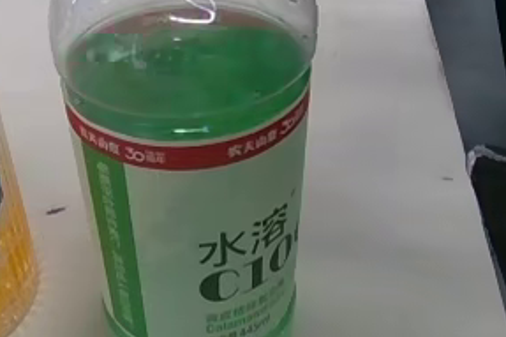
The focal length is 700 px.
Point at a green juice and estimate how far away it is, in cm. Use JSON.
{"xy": [154, 78], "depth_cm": 15.1}
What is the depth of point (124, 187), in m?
0.166
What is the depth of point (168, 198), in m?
0.163
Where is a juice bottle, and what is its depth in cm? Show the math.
Position in the image: (184, 4)
Opposite edges: (53, 46), (314, 46)
Span in pixels = 314 - 53 = 261 px
Real span: about 5.9 cm
Distance from the camera = focal length * real span / span in pixels = 700 * 5.9 / 261 = 15.8 cm
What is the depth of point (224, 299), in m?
0.185
